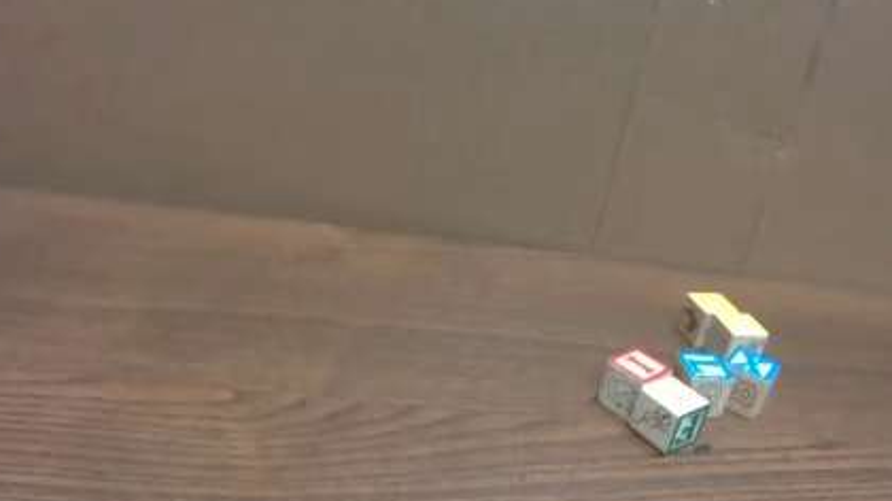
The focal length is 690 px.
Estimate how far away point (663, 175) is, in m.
0.603
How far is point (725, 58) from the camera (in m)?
0.556
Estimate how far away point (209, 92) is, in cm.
55.1
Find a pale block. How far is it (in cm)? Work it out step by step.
Position in the image: (633, 368)
Edges: (606, 405), (651, 354)
Size in the image = sqrt((651 - 606)^2 + (405 - 354)^2) = 68 px
Physical size ≈ 4.1 cm
Distance from the camera = focal length * physical size / size in the image = 690 * 4.1 / 68 = 41.6 cm
